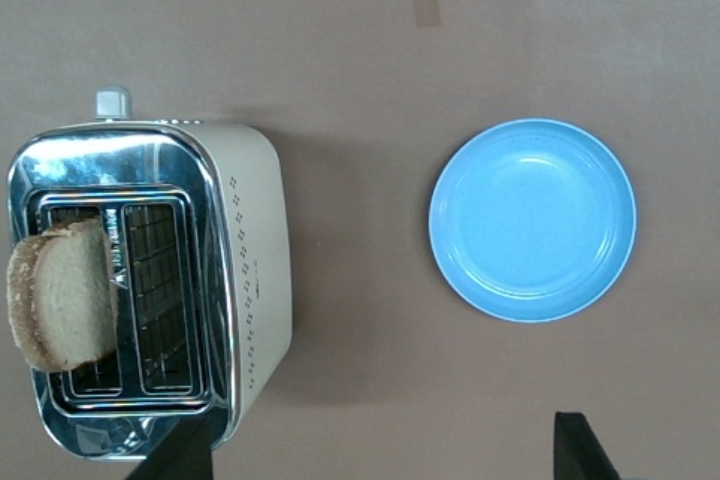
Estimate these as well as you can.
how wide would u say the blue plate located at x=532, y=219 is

Around 7.8 in

